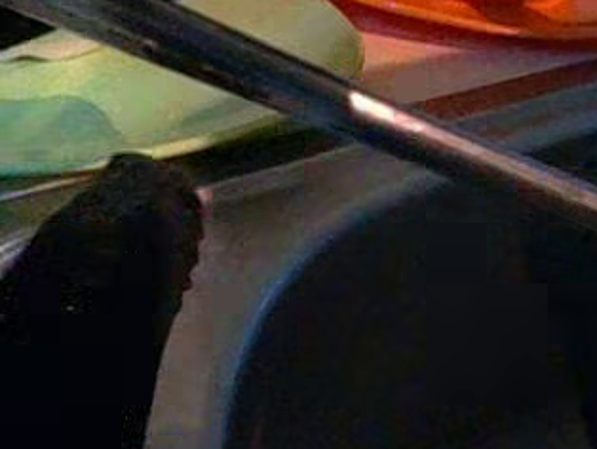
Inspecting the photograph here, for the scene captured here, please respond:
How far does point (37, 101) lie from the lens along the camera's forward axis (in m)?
0.247

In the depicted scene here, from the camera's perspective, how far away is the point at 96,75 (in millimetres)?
262

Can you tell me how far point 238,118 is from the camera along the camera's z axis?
0.237 m

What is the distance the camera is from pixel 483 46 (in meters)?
0.320

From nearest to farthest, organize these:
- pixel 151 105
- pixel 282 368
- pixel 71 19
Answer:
pixel 71 19 < pixel 282 368 < pixel 151 105

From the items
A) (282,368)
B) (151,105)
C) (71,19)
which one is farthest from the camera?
(151,105)

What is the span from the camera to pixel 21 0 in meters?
0.055

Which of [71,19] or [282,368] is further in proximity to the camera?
[282,368]

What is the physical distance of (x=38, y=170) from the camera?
20.9cm

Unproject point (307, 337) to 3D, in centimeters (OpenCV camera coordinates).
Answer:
(0.2, 2.9, 20.7)

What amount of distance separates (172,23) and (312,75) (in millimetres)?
12

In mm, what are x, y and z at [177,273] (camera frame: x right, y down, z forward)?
(-15, 6, 96)

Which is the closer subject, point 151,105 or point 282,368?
point 282,368

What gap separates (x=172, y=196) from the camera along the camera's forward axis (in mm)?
98

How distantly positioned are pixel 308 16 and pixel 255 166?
0.314 ft

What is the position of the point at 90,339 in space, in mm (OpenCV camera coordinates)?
(-19, 10, 70)

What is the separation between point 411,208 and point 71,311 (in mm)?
171

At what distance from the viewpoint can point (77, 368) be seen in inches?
2.67

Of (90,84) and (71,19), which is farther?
(90,84)

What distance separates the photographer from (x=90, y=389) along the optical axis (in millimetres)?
68

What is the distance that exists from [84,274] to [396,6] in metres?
0.274

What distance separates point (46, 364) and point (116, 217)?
0.082 feet
